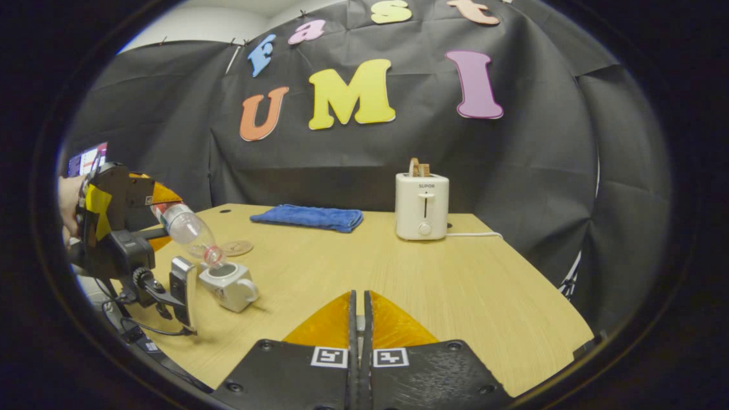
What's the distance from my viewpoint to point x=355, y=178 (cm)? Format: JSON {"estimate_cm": 70.9}
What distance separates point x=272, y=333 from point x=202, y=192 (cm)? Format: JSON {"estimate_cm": 108.4}
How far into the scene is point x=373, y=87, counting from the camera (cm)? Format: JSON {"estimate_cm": 60.9}
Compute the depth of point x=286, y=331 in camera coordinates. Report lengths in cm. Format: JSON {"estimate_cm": 18.1}
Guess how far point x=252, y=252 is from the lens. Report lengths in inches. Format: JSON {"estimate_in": 15.5}
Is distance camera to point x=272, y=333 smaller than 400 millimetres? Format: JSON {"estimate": true}
